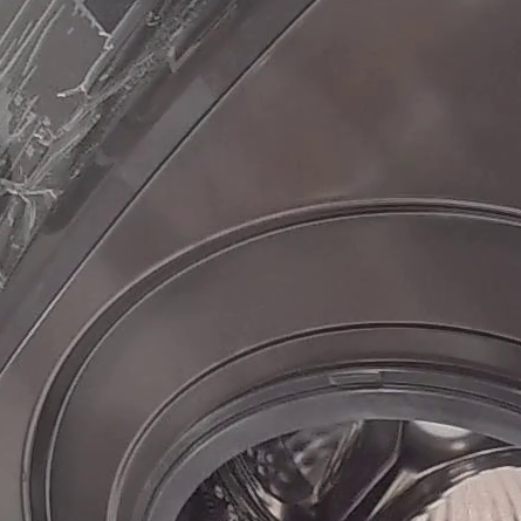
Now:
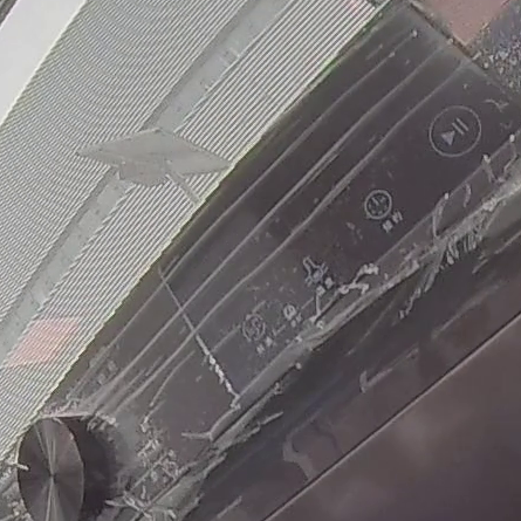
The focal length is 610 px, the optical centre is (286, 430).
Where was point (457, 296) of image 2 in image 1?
out of view
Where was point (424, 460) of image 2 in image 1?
[316, 81]
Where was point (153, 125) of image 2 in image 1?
out of view
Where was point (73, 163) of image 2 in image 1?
out of view
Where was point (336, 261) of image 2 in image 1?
out of view
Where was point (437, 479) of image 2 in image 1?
[332, 101]
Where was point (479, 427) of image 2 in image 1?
[374, 36]
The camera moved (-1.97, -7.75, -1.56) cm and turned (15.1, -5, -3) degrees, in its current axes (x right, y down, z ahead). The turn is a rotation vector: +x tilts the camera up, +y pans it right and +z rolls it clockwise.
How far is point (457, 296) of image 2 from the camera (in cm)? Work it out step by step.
Match in image 1: out of view, so can't triangulate
Estimated depth ~ 21.3 cm
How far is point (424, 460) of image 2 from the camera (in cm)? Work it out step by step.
Match in image 1: (316, 81)
Lens distortion: too large to triangulate
Estimated depth ~ 23.3 cm
